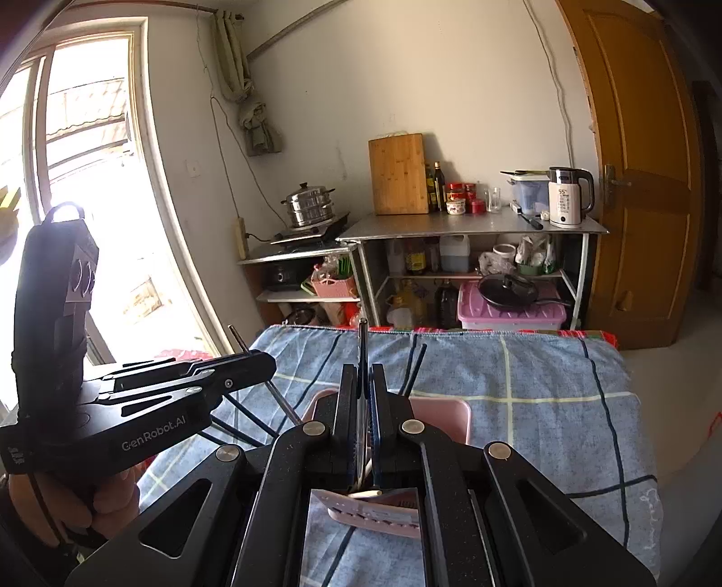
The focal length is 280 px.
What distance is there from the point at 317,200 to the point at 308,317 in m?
0.695

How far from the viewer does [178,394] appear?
98 millimetres

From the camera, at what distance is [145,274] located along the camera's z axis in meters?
3.095

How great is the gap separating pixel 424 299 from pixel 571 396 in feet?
4.423

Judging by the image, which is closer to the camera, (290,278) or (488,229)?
(488,229)

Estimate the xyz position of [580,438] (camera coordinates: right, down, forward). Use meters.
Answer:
(0.290, 0.178, 0.244)

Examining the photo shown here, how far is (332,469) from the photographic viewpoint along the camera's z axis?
66mm

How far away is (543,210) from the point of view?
950 mm

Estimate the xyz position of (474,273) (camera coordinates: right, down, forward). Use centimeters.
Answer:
(60.3, -15.4, 136.8)

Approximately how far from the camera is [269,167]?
1617mm

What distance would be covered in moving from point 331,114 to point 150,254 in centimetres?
258.1

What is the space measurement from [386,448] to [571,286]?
1.390 m

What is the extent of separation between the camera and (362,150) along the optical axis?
55.61 inches

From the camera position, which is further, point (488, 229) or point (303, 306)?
point (303, 306)

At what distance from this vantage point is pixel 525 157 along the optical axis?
3.617 feet

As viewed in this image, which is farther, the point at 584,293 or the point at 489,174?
the point at 489,174

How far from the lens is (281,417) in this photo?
1.336ft

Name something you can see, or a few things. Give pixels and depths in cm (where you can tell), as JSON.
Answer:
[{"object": "bamboo cutting board", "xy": [398, 174], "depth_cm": 136.2}, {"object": "thin steel handle", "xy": [362, 339]}, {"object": "white kettle", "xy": [568, 199], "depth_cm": 77.6}]
